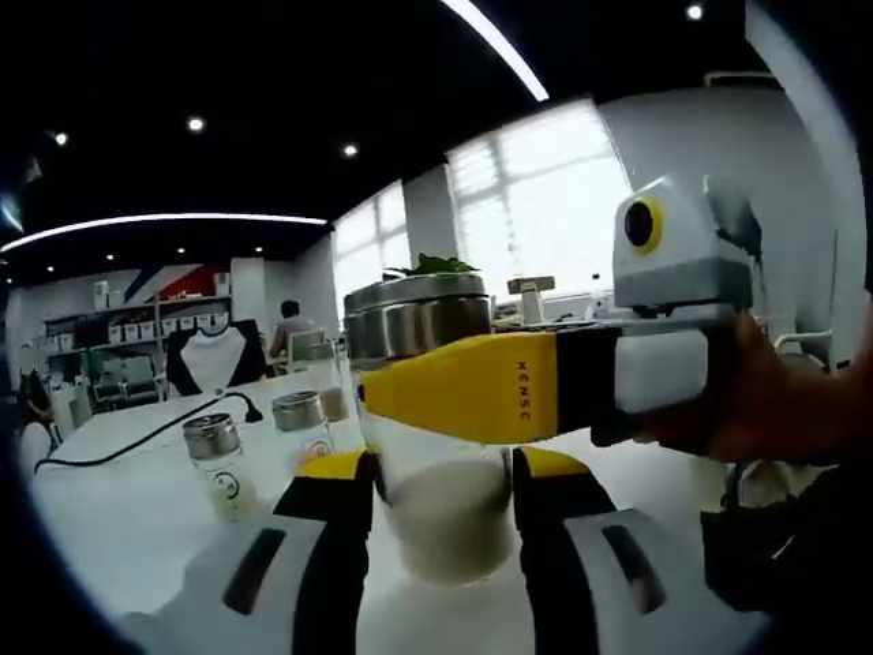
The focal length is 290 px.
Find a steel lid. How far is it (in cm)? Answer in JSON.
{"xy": [438, 285], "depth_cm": 8.4}
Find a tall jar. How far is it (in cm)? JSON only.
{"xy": [444, 487], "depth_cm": 8.4}
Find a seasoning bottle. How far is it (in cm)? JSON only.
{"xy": [213, 444], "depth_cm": 13.2}
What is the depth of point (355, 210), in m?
3.813
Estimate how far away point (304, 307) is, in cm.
481.9
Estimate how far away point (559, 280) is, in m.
2.263
